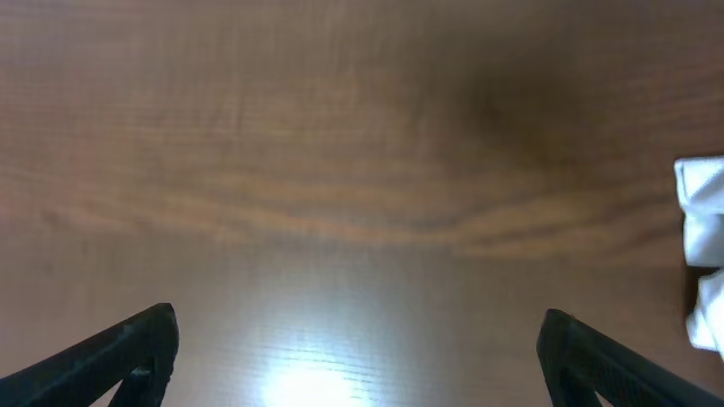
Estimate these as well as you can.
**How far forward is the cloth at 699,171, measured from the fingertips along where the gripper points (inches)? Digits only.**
5.6

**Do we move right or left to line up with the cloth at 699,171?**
right

